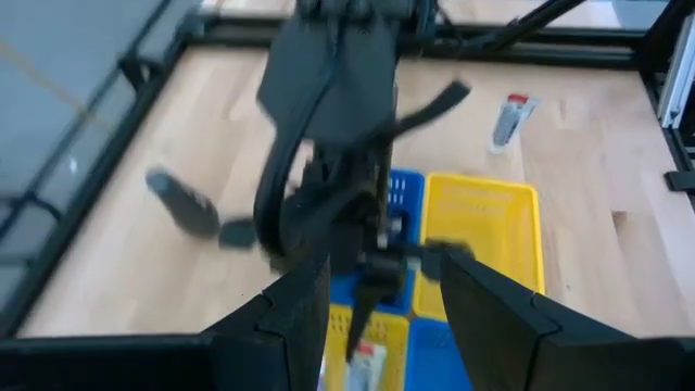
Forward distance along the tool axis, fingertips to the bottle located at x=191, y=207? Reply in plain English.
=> Along the gripper's pointing direction, the bottle located at x=191, y=207 lies ahead of the fingertips by 0.233 m.
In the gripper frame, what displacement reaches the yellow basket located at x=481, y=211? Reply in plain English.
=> The fingertips will meet the yellow basket located at x=481, y=211 after a gripper-frame move of 0.137 m to the right, 0.092 m down and 0.271 m forward.
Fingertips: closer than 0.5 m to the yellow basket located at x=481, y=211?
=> Yes.
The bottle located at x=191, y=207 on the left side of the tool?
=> Yes.
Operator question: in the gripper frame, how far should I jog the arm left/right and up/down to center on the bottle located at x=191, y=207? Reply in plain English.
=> Aligning the claw with the bottle located at x=191, y=207 in the gripper frame takes 0.171 m to the left and 0.074 m down.
